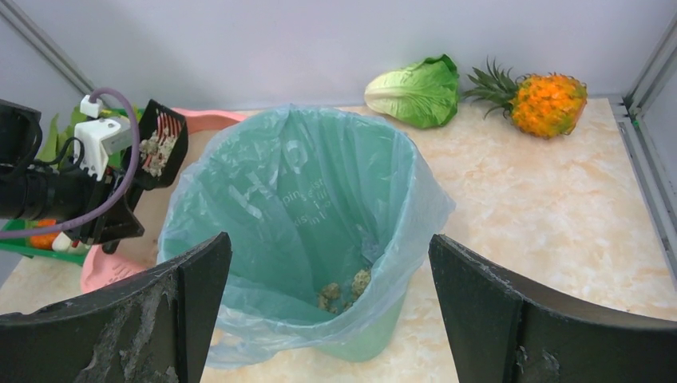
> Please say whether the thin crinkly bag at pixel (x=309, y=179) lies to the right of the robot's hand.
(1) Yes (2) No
2
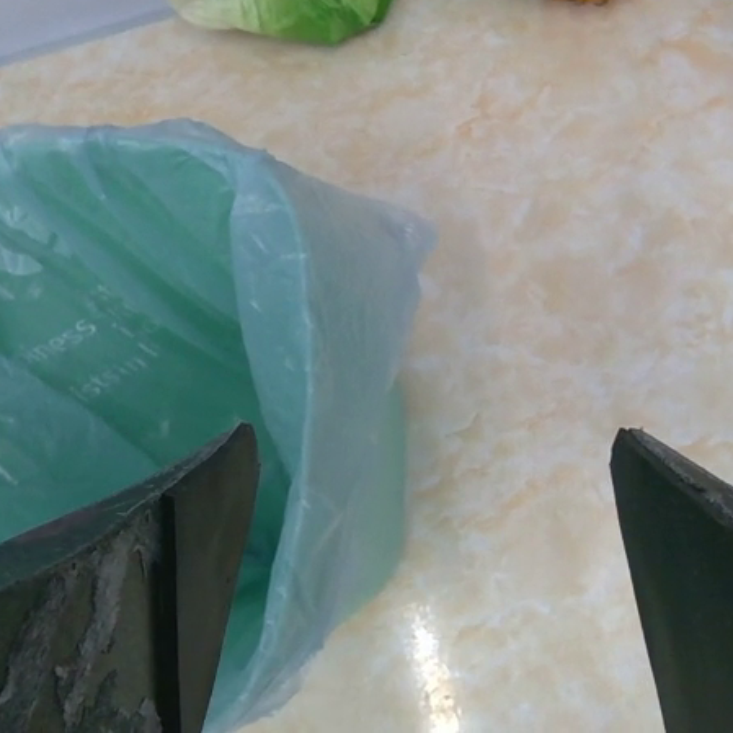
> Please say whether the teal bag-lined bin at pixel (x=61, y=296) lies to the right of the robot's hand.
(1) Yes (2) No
2
